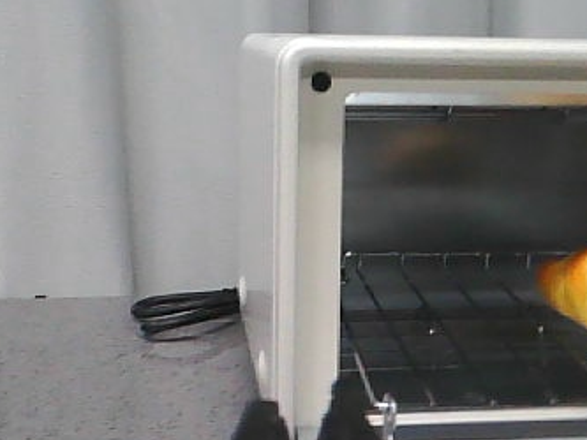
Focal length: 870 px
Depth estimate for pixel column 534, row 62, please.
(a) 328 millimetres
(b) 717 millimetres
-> (a) 328 millimetres
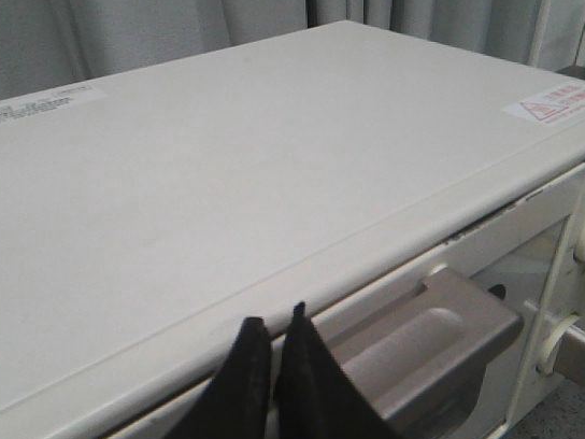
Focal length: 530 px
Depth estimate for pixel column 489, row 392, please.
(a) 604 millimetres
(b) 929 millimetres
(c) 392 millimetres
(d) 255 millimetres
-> (d) 255 millimetres
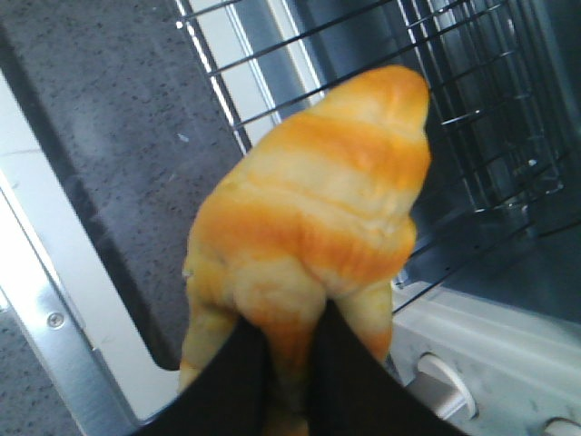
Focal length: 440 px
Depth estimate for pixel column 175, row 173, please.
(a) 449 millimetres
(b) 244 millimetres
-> (b) 244 millimetres
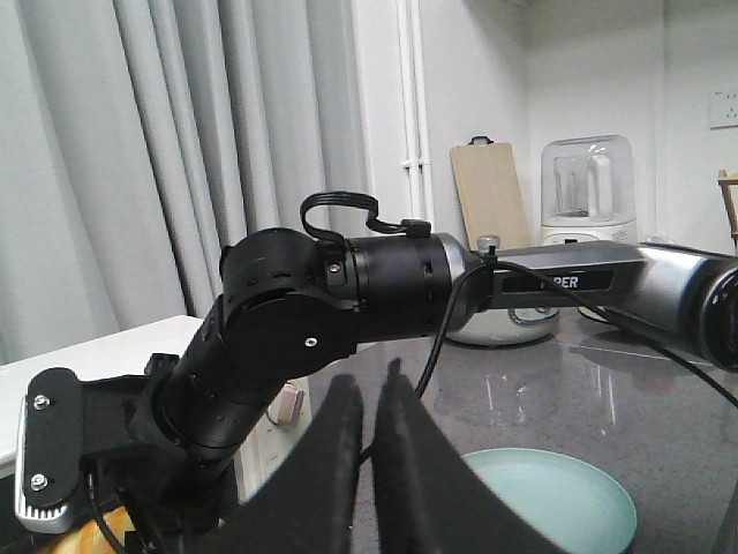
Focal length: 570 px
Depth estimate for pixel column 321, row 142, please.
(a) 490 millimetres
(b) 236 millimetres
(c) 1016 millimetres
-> (c) 1016 millimetres
